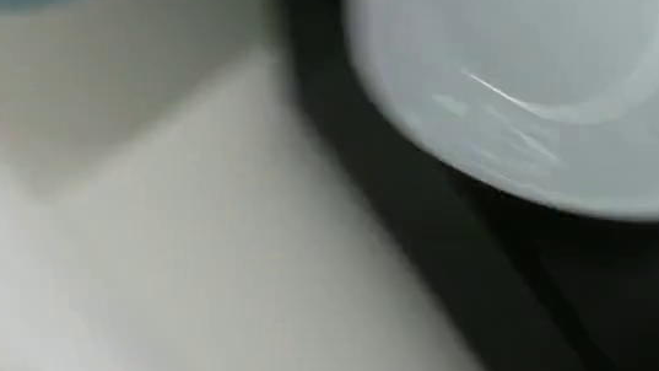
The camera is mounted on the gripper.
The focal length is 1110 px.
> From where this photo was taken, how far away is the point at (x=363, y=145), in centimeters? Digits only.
31.4
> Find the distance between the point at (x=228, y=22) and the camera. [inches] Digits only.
13.2
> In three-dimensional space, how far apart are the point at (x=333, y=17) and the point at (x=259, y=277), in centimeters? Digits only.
8.0
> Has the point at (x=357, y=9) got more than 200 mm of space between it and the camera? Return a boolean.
true
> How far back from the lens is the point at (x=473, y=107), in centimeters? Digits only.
30.6
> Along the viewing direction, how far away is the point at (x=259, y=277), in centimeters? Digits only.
33.6
